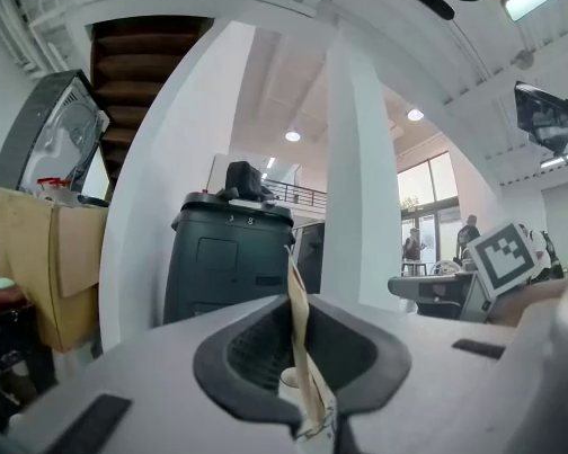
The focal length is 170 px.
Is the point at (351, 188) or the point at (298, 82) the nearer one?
The point at (351, 188) is nearer the lens.
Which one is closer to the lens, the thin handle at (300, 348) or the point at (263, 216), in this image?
Should be the thin handle at (300, 348).
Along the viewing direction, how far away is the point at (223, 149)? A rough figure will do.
2464 mm.
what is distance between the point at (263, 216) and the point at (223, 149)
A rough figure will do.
Just about 2273 mm.
